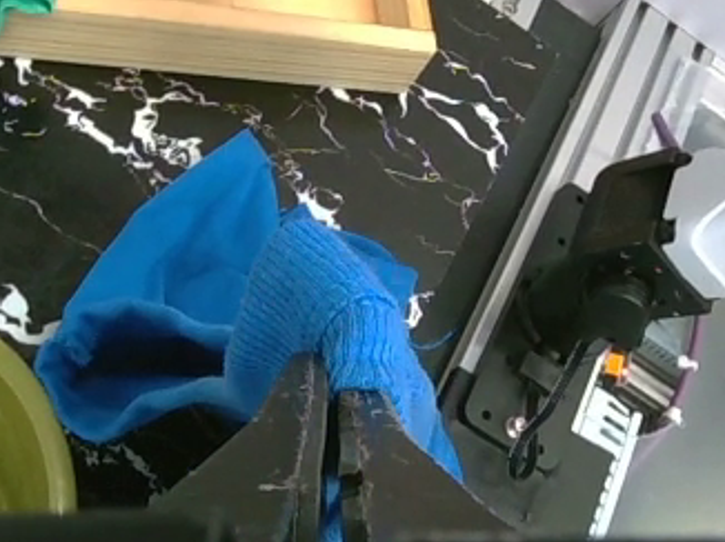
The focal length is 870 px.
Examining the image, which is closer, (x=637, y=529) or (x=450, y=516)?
(x=450, y=516)

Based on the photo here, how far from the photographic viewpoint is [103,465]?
1.470 feet

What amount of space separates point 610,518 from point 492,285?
16.3cm

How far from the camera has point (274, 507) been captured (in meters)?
0.08

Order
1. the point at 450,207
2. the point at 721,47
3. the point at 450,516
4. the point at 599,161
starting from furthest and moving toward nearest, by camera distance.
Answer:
the point at 721,47 → the point at 599,161 → the point at 450,207 → the point at 450,516

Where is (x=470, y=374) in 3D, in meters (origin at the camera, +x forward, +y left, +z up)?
(0.542, -0.067, -0.064)

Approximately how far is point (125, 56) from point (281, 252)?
0.41 meters

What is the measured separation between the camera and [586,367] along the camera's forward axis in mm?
567

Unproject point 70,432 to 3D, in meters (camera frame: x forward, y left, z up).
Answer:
(0.437, 0.148, -0.082)

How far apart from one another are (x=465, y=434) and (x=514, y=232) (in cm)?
15.1

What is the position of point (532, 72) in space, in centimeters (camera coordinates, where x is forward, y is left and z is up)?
(65.8, -12.9, 15.1)

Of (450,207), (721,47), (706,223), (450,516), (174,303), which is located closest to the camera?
(450,516)

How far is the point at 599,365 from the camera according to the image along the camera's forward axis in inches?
22.78

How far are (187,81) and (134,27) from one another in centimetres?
5.7

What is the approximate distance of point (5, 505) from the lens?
0.40 meters

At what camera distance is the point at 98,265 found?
1.449ft

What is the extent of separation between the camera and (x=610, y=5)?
74.3 centimetres

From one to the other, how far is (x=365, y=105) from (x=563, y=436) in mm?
254

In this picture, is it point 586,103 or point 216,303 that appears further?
point 586,103

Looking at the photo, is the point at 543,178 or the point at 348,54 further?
the point at 543,178

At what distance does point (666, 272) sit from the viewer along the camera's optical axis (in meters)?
0.44

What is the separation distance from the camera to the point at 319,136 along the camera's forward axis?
0.57m

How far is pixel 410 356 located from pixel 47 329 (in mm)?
368
